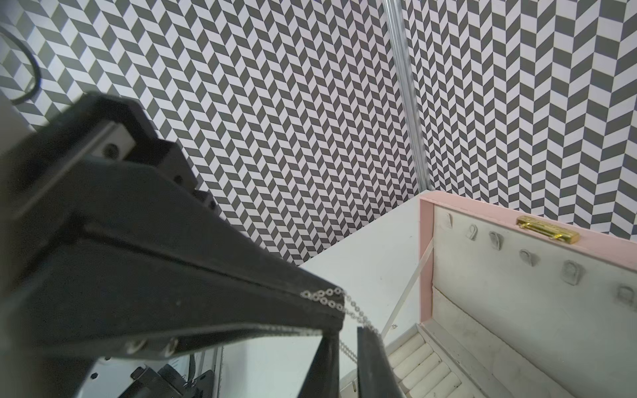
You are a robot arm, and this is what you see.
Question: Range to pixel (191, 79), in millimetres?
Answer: Depth: 452 millimetres.

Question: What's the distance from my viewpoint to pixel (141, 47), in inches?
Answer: Around 16.3 inches.

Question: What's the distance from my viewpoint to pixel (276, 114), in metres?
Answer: Close to 0.535 metres.

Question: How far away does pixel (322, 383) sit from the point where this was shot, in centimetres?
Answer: The depth is 6.3 centimetres.

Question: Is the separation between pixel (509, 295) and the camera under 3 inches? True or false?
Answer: False.

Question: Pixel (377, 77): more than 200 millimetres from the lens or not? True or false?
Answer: True.

